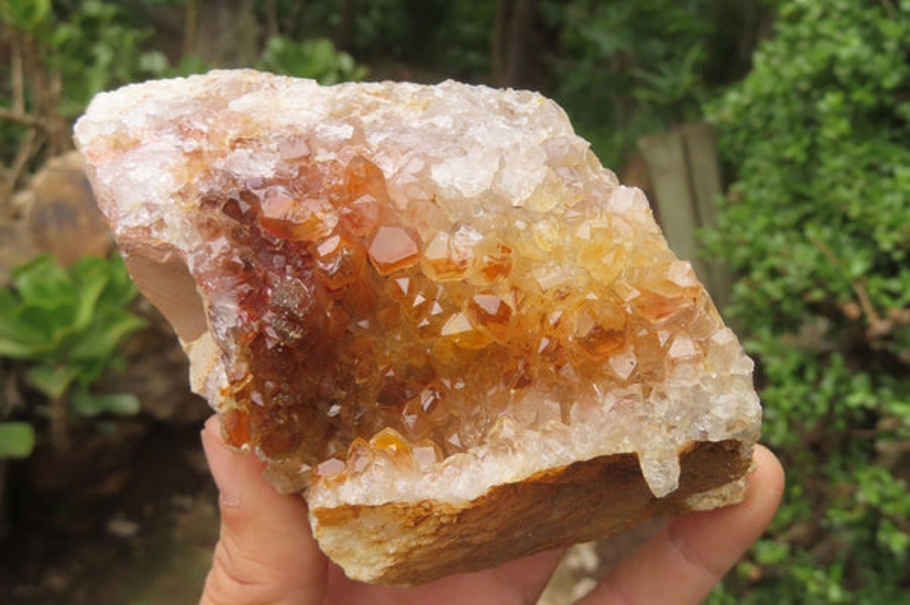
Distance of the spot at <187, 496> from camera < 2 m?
No
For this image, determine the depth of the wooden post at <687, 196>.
2.15 m
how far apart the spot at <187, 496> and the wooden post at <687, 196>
1.09 m
